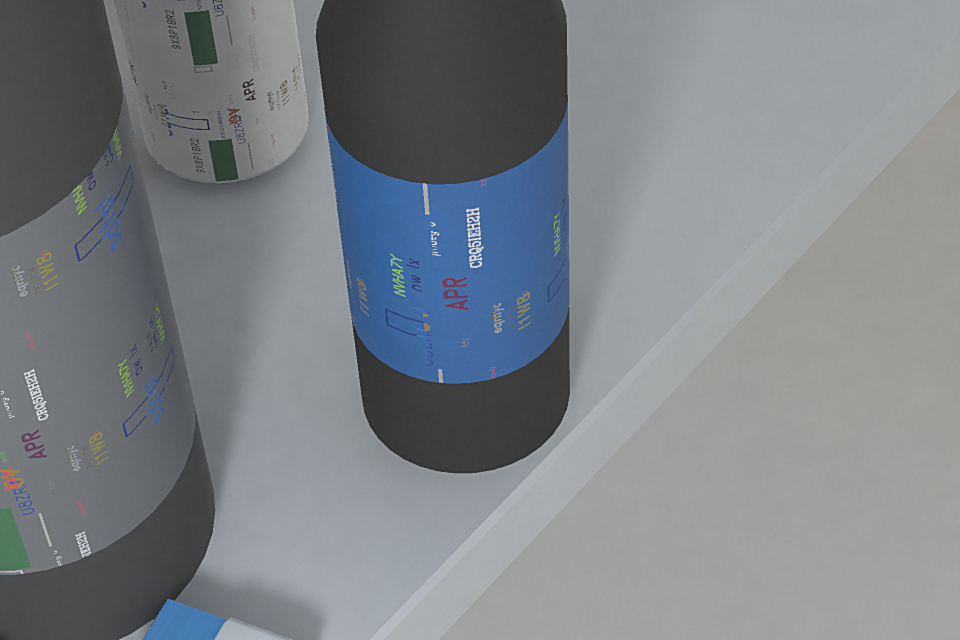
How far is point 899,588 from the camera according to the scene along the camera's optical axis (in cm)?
146.5

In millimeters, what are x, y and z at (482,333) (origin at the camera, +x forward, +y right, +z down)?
(542, 1, 3)

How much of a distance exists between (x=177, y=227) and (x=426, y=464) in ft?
0.406

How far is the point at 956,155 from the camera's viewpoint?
1738 millimetres

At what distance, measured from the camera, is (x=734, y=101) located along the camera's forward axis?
2.230 ft

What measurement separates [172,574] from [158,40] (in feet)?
0.530

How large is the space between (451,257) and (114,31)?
0.242m

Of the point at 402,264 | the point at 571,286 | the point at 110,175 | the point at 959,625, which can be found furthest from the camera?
the point at 959,625

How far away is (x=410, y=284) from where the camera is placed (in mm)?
529

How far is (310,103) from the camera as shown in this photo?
0.687 metres

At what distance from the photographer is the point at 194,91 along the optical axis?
629mm

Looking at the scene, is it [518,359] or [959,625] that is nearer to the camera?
[518,359]

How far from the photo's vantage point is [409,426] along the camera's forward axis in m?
0.576

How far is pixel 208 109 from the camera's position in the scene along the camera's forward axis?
24.98 inches

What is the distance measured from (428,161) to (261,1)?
0.142m

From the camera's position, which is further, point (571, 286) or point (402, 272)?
point (571, 286)

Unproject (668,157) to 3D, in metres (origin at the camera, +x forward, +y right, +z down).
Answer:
(0.664, 0.059, -0.051)

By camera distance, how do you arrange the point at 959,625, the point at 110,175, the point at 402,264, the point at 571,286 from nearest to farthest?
the point at 110,175 < the point at 402,264 < the point at 571,286 < the point at 959,625

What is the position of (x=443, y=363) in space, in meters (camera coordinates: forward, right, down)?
(0.550, -0.010, 0.011)

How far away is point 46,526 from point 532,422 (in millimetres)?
140

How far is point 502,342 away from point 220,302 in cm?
11.9

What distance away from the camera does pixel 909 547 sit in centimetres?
148.7

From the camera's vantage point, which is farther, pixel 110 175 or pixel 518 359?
pixel 518 359
